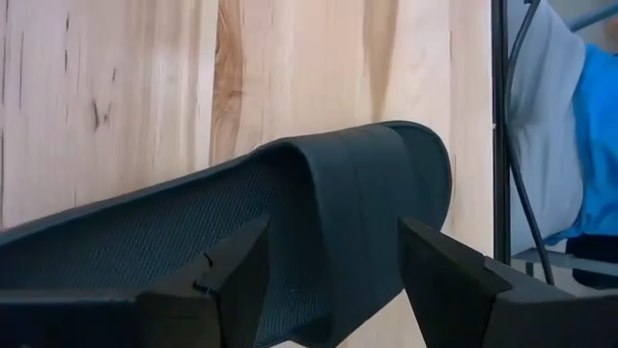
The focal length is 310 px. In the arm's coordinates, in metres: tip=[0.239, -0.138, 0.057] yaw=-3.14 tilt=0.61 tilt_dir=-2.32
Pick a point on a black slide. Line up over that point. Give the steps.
Black slide: at (335, 183)
Spot straight below the gripper: (259, 219)
Gap right in the image ≈ 0.025 m
Gap up in the image ≈ 0.020 m
Image right, in the arm's axes = (cos(yaw), sin(yaw)) = (cos(-3.14), sin(-3.14)) = (-1.000, -0.002)
Image up, in the arm's axes = (-sin(yaw), cos(yaw)) = (0.002, -1.000)
Move = gap right × image right + gap up × image up = 0.025 × (-1.000, -0.002) + 0.020 × (0.002, -1.000) = (-0.025, -0.020) m
Target = tip + move = (0.239, -0.138) + (-0.025, -0.020) = (0.214, -0.158) m
Length of the move = √((-0.025)² + (-0.020)²) = 0.032 m
Lined up to begin with (within 0.02 m)? 0.032 ≥ 0.02, so no
